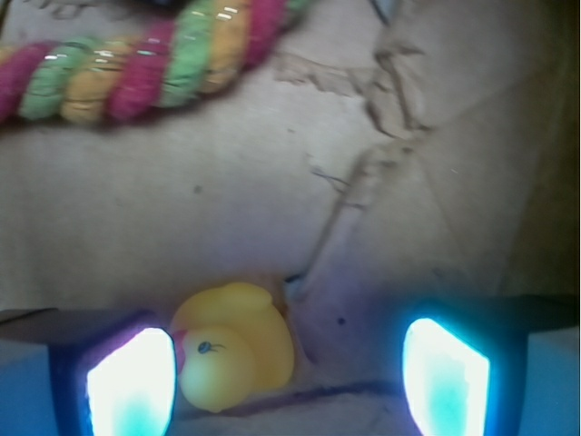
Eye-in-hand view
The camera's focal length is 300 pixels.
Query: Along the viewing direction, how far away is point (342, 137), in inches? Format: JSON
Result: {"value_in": 3.1}
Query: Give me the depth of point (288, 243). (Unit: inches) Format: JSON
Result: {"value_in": 3.3}
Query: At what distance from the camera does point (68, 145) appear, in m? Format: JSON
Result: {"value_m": 0.074}
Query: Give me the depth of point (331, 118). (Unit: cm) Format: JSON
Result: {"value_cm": 7.7}
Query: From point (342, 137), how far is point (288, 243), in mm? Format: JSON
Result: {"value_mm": 32}
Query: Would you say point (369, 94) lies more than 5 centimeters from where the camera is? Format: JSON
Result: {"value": true}
